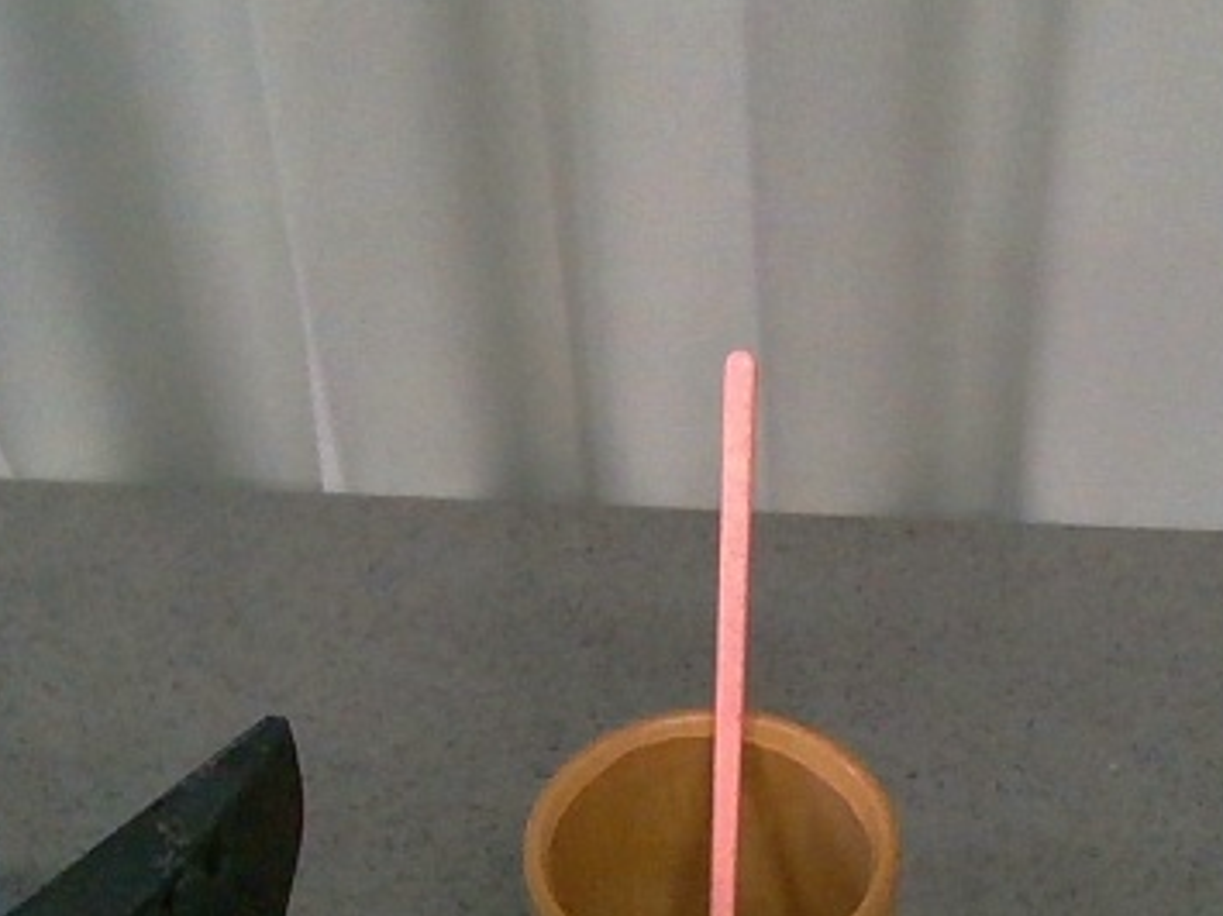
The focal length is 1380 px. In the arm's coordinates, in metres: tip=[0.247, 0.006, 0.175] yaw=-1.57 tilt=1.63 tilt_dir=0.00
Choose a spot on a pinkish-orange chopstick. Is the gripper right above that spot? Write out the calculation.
Pinkish-orange chopstick: at (728, 762)
Going straight down, the gripper lands: below the picture
Error right in the picture ≈ -0.011 m
Error up in the picture ≈ 0.173 m
Picture right, in the arm's axes = (cos(yaw), sin(yaw)) = (cos(-1.57), sin(-1.57)) = (0.001, -1.000)
Picture up, in the arm's axes = (-sin(yaw), cos(yaw)) = (1.000, 0.001)
Move = error right × picture right + error up × picture up = -0.011 × (0.001, -1.000) + 0.173 × (1.000, 0.001) = (0.173, 0.011) m
Target = tip + move = (0.247, 0.006) + (0.173, 0.011) = (0.420, 0.017) m
Length of the move = √(0.173² + 0.011²) = 0.173 m
Lined up (within 0.02 m)? 0.173 ≥ 0.02, so no
